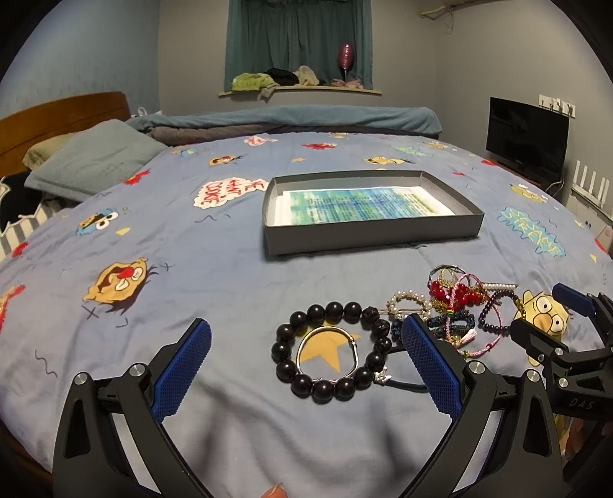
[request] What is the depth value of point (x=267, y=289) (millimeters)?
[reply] 223 millimeters
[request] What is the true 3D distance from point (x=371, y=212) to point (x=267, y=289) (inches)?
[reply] 8.1 inches
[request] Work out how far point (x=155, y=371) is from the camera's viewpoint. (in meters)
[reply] 0.064 meters
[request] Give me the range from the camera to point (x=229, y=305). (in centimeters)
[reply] 20.4 centimeters
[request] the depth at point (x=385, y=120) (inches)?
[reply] 43.1 inches
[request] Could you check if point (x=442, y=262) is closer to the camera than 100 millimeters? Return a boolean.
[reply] false
